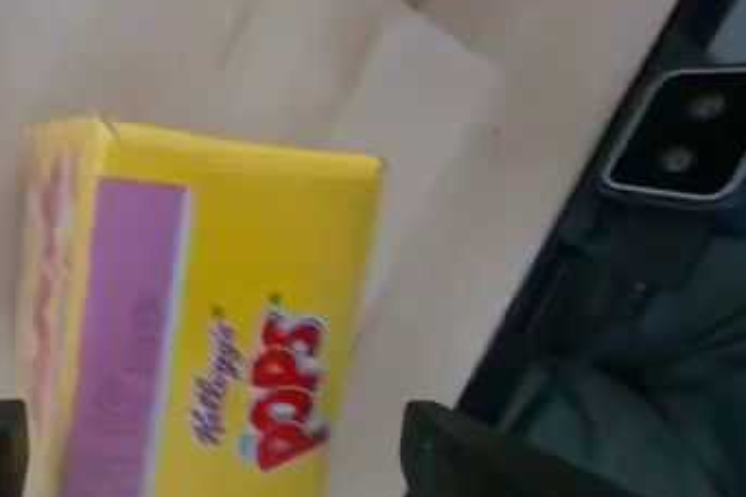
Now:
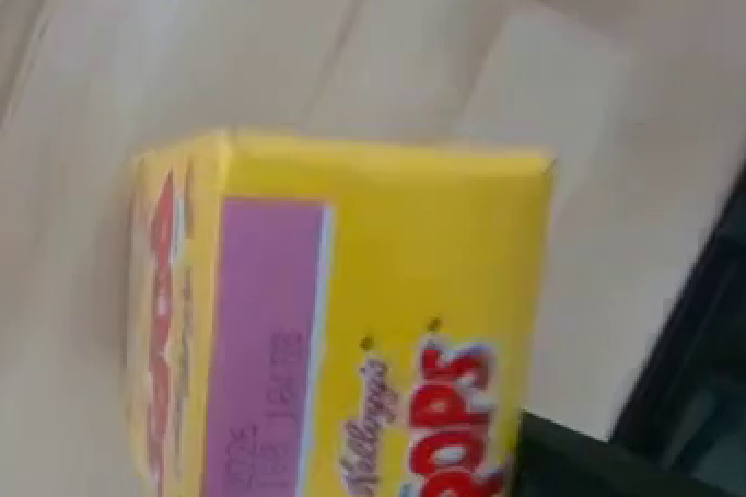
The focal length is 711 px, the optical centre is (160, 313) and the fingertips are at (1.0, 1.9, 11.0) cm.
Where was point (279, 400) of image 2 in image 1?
[139, 358]
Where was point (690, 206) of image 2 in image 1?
[534, 207]
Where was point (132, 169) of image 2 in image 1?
[25, 140]
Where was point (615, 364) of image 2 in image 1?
[467, 338]
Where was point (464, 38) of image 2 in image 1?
[347, 41]
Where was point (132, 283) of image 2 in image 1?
[24, 244]
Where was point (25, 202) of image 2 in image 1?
out of view
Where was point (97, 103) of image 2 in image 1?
out of view
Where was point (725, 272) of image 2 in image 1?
[560, 266]
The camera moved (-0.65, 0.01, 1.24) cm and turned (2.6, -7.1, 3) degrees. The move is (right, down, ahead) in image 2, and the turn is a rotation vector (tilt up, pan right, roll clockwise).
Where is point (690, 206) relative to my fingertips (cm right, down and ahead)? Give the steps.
Match in image 1: (534, 207)
Lens distortion: too large to triangulate
Depth by eye ~ 22.3 cm
Right of the camera ~ 16.9 cm
Down from the camera ~ -3.4 cm
From the fingertips = (right, down, depth) - fingertips = (16.9, -3.4, 22.3) - (1.0, 1.9, 11.0) = (15.9, -5.3, 11.3) cm
Is that point where the fingertips would close? no
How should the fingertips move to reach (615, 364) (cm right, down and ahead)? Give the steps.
Match in image 1: (467, 338)
Lens distortion: small, but there's too little parallax to triangulate reliably
Depth by eye ~ 23.0 cm
Right of the camera ~ 14.9 cm
Down from the camera ~ 1.7 cm
From the fingertips = (right, down, depth) - fingertips = (14.9, 1.7, 23.0) - (1.0, 1.9, 11.0) = (13.9, -0.2, 12.0) cm
Is that point where the fingertips would close? no
